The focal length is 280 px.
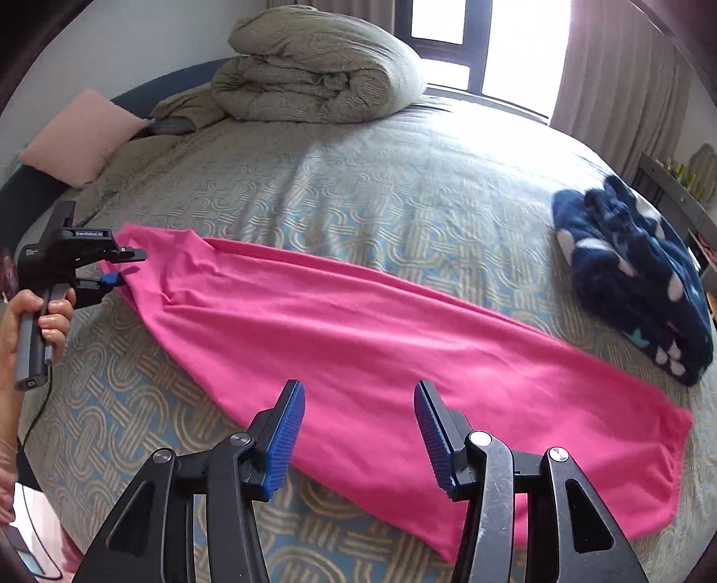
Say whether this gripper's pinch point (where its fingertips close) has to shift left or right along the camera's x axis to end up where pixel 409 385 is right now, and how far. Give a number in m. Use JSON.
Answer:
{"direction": "right", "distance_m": 0.034}

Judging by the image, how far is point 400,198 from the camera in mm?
366

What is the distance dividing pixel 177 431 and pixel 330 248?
0.794 ft

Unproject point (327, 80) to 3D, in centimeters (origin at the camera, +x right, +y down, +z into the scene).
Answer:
(-8.8, -62.8, 54.0)

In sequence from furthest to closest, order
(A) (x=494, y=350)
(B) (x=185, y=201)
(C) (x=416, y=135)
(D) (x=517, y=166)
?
(C) (x=416, y=135) → (D) (x=517, y=166) → (B) (x=185, y=201) → (A) (x=494, y=350)

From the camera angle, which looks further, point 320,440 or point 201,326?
point 201,326

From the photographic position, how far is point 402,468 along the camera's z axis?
154mm

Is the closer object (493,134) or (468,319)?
(468,319)

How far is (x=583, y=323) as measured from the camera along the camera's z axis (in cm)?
23.4

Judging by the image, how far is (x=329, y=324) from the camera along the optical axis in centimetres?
22.8

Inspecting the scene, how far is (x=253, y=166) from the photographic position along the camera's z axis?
1.511ft

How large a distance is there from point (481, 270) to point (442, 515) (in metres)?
0.240

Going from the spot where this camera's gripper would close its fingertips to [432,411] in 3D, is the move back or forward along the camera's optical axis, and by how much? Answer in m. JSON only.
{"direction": "back", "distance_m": 0.036}

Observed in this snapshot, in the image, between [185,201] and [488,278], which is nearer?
[488,278]

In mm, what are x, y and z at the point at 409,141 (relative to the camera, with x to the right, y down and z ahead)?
(110, -388, 521)

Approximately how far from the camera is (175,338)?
0.724 feet

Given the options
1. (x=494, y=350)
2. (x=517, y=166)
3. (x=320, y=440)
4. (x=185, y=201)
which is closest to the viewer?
(x=320, y=440)

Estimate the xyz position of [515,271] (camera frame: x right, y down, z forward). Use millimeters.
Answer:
(178, -50, 280)

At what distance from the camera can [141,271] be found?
0.261 m

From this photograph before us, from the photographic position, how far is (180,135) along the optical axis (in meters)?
0.639

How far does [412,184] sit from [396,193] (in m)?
0.044

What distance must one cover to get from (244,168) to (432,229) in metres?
0.396

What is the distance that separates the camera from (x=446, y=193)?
37.7 centimetres

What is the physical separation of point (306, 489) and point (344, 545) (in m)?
0.049

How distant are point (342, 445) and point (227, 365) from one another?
0.375ft

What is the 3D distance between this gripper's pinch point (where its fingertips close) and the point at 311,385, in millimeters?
80

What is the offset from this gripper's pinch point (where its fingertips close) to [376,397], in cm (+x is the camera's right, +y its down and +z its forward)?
(1.0, 2.2, 6.2)
